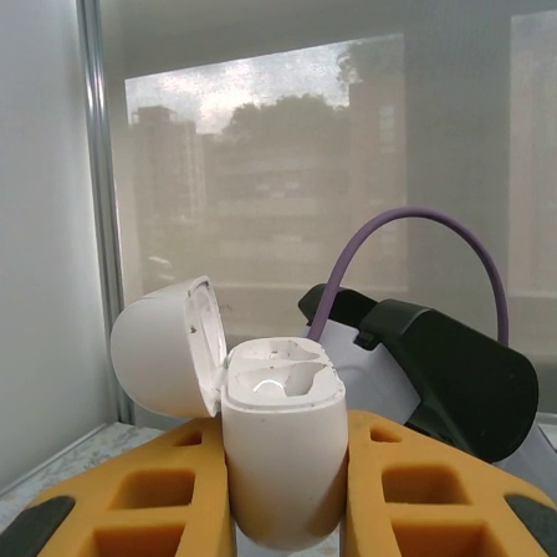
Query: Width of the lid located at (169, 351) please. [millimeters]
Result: Approx. 21 mm.
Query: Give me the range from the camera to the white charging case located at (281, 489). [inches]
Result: Approx. 2.8 in.
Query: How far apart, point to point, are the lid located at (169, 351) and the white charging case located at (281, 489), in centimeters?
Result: Approx. 2.6 cm.
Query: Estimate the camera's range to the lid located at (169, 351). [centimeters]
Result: Approx. 7.5 cm.
